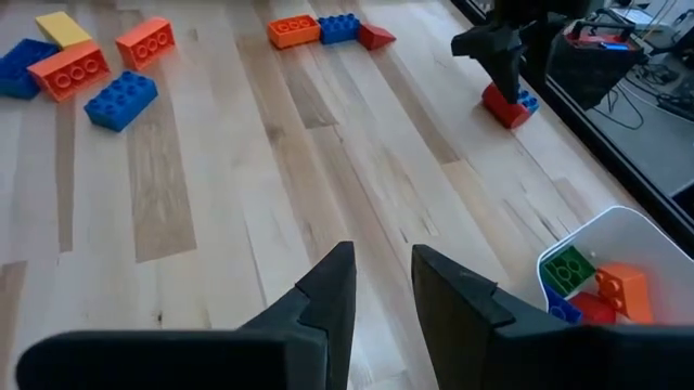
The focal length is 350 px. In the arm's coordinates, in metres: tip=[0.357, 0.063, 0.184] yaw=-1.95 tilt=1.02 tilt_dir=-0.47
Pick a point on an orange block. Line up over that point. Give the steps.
Orange block: pixel (76, 68)
Where the gripper would land: (329, 377)
Error right in the image ≈ -0.282 m
Error up in the image ≈ 0.274 m
Image right, in the arm's axes = (cos(yaw), sin(yaw)) = (cos(-1.95), sin(-1.95)) = (-0.370, -0.929)
Image up, in the arm's axes = (-sin(yaw), cos(yaw)) = (0.929, -0.370)
Move = error right * image right + error up * image up = -0.282 * (-0.370, -0.929) + 0.274 * (0.929, -0.370) = (0.359, 0.161) m
New position = tip + move = (0.357, 0.063) + (0.359, 0.161) = (0.716, 0.224) m
Length of the move = sqrt(0.359^2 + 0.161^2) = 0.393 m
Lined up to begin with (within 0.02 m)? 0.393 >= 0.02, so no
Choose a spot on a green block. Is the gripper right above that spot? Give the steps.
Green block: pixel (567, 269)
Where the gripper would land: (329, 377)
Error right in the image ≈ 0.212 m
Error up in the image ≈ 0.092 m
Image right, in the arm's axes = (cos(yaw), sin(yaw)) = (cos(-1.95), sin(-1.95)) = (-0.370, -0.929)
Image up, in the arm's axes = (-sin(yaw), cos(yaw)) = (0.929, -0.370)
Move = error right * image right + error up * image up = 0.212 * (-0.370, -0.929) + 0.092 * (0.929, -0.370) = (0.007, -0.231) m
New position = tip + move = (0.357, 0.063) + (0.007, -0.231) = (0.364, -0.168) m
Length of the move = sqrt(0.007^2 + (-0.231)^2) = 0.231 m
Lined up (within 0.02 m)? 0.231 >= 0.02, so no
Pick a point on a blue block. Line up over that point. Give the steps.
Blue block: pixel (119, 103)
Where the gripper would land: (329, 377)
Error right in the image ≈ -0.221 m
Error up in the image ≈ 0.230 m
Image right, in the arm's axes = (cos(yaw), sin(yaw)) = (cos(-1.95), sin(-1.95)) = (-0.370, -0.929)
Image up, in the arm's axes = (-sin(yaw), cos(yaw)) = (0.929, -0.370)
Move = error right * image right + error up * image up = -0.221 * (-0.370, -0.929) + 0.230 * (0.929, -0.370) = (0.295, 0.120) m
New position = tip + move = (0.357, 0.063) + (0.295, 0.120) = (0.652, 0.183) m
Length of the move = sqrt(0.295^2 + 0.120^2) = 0.318 m
Lined up to begin with (within 0.02 m)? 0.318 >= 0.02, so no
